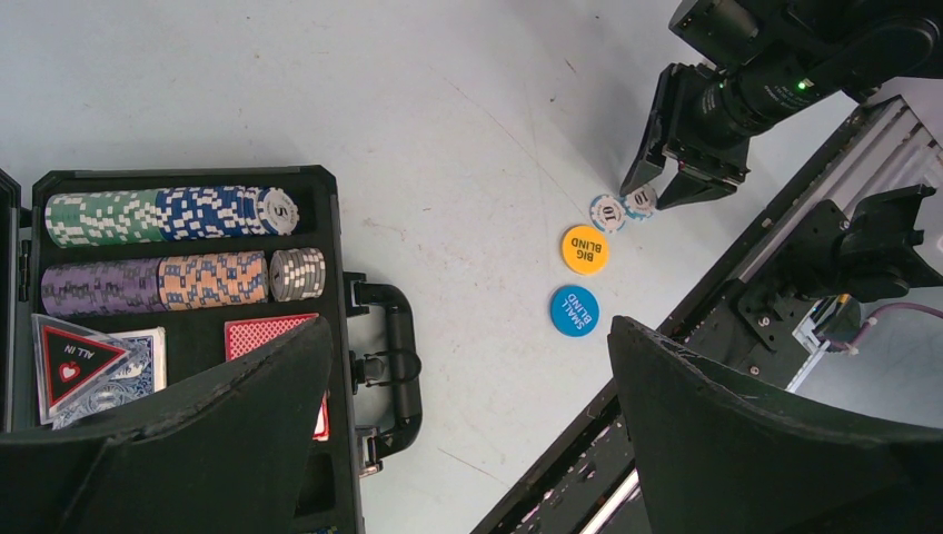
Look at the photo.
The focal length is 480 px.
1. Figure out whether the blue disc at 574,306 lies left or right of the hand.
Confirmed: right.
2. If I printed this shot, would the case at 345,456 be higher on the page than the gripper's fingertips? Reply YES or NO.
NO.
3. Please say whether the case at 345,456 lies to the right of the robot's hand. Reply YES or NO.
NO.
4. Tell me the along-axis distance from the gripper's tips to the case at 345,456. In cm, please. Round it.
Something like 4 cm.
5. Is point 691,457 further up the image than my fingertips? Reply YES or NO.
NO.
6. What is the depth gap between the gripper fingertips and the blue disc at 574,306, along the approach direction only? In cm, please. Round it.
About 19 cm, forward only.
